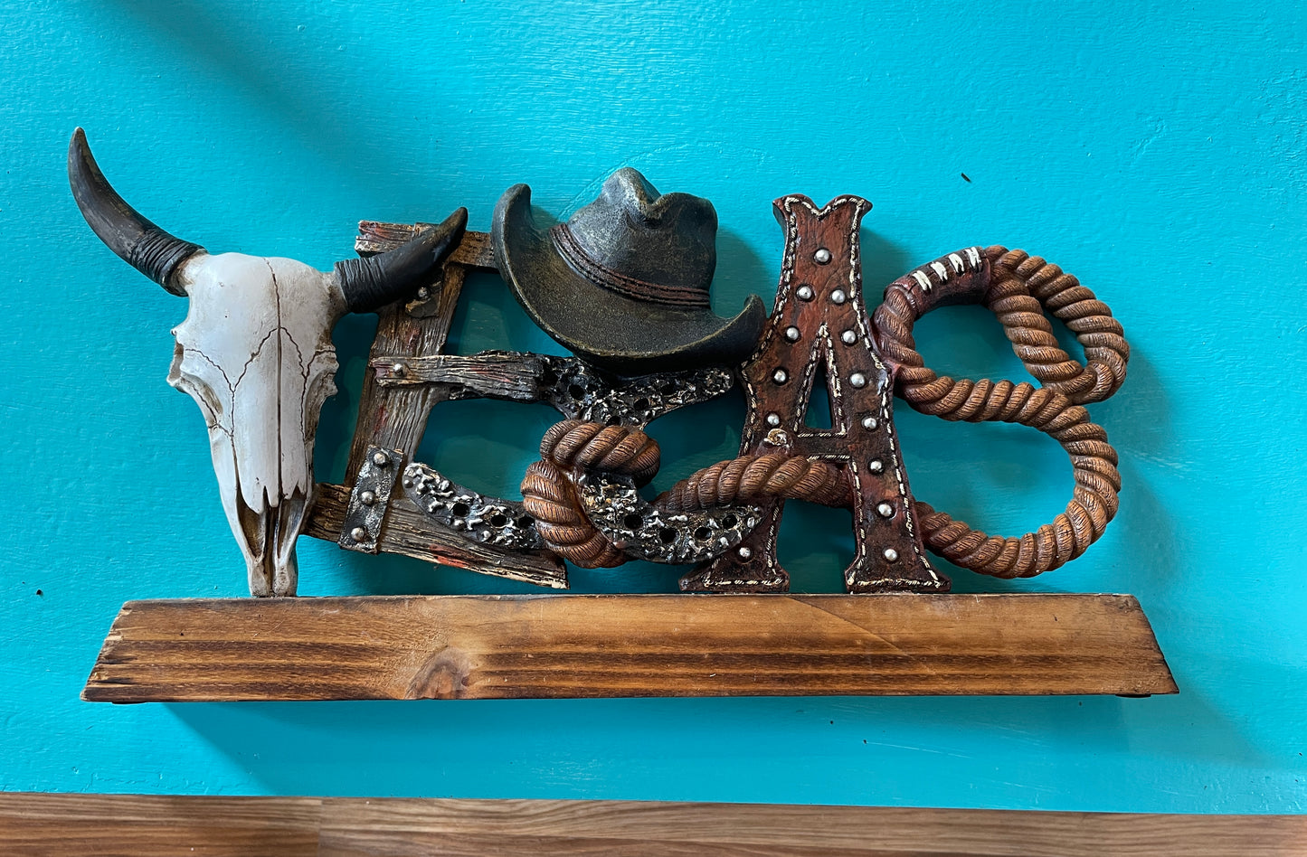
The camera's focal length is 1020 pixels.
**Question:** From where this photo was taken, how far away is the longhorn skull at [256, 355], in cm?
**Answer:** 27.8 cm

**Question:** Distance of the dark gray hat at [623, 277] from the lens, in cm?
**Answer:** 29.0 cm

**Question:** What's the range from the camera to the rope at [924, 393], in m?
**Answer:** 0.294 m

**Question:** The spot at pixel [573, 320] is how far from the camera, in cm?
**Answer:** 28.4 cm

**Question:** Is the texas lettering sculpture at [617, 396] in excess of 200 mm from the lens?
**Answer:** yes

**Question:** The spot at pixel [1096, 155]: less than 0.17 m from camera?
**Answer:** no

